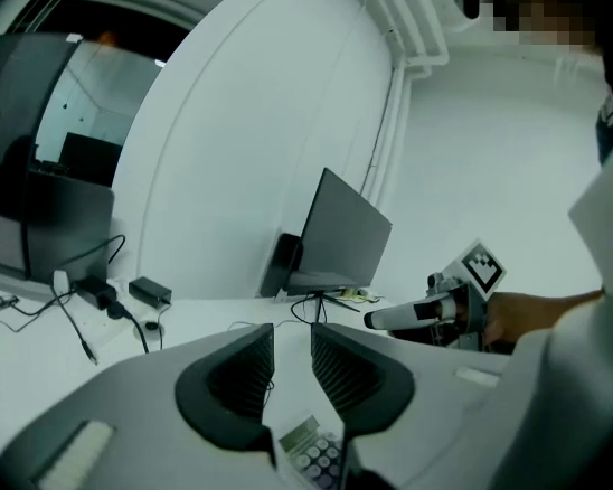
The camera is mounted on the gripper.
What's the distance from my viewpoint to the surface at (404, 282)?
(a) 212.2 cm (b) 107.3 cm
b
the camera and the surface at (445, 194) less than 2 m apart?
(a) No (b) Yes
b
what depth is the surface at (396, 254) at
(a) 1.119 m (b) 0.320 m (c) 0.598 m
a
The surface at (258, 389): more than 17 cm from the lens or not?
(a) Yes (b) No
b
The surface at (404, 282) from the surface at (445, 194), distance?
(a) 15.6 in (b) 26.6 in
b
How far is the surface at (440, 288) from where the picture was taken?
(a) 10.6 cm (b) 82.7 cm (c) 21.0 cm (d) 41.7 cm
c
